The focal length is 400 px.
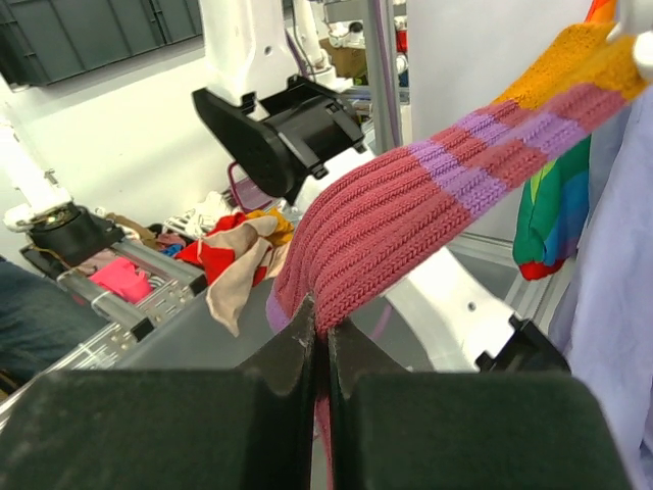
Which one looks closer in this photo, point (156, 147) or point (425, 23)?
point (425, 23)

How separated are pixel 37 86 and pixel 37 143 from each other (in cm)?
22.9

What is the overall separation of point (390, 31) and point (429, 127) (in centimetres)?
14.3

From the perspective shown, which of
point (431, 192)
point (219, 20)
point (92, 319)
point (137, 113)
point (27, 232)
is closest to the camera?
point (431, 192)

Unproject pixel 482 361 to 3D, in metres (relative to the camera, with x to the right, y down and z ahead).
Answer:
(0.113, 0.082, 0.291)

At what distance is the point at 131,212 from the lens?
208.0cm

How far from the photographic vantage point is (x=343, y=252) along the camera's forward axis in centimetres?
12.5

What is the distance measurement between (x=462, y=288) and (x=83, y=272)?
2.254 feet

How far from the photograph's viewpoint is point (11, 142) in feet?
2.399

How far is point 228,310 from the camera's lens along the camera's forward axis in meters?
0.551

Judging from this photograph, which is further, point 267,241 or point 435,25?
point 267,241

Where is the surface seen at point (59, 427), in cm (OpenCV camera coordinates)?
(-2.1, 1.4, 3.1)

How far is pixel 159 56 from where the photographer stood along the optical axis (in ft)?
6.446

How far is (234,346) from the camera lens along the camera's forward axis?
544mm

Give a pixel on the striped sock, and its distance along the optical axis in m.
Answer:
(429, 194), 0.129 m

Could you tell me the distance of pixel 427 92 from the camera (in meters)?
0.555

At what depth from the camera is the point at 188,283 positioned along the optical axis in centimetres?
64.3

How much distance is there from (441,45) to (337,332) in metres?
0.512
